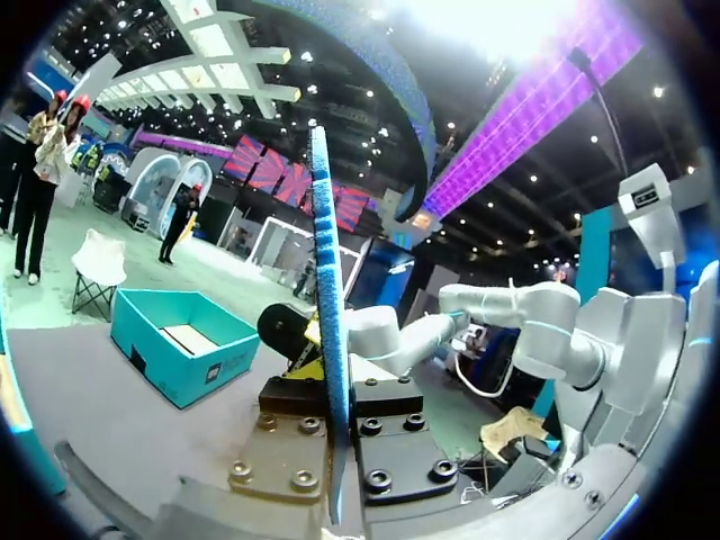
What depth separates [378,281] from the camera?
671.5 centimetres

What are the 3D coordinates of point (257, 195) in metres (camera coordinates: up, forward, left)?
(2.255, 6.601, 2.883)

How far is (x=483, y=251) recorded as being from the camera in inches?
264.31

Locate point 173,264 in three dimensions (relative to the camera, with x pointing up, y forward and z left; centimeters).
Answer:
(8.8, 370.3, 347.1)

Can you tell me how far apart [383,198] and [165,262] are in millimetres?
5898

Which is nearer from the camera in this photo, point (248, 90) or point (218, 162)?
point (248, 90)

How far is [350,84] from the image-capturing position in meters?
3.853

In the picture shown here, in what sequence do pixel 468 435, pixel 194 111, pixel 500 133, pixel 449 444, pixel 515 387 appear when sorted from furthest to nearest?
pixel 194 111 → pixel 515 387 → pixel 500 133 → pixel 468 435 → pixel 449 444

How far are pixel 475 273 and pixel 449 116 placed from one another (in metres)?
4.700

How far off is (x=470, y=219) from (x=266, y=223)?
5.863 m

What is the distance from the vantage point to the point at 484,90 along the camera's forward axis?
2769mm

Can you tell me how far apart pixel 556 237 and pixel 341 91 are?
6.538 metres

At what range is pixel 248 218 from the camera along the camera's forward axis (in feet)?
21.642

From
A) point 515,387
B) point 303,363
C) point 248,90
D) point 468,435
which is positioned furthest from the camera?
point 248,90

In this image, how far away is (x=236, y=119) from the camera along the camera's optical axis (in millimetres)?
5842

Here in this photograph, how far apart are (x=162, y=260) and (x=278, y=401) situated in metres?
4.981

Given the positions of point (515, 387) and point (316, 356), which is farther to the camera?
point (515, 387)

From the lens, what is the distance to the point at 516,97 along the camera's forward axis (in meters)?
2.259

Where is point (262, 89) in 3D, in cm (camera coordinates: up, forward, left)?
(428.9, 418.3, 212.8)

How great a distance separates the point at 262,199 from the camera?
21.702 ft

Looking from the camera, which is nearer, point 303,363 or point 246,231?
point 303,363

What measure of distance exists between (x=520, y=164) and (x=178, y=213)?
7.077 m

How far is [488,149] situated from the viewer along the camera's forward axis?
361.2cm
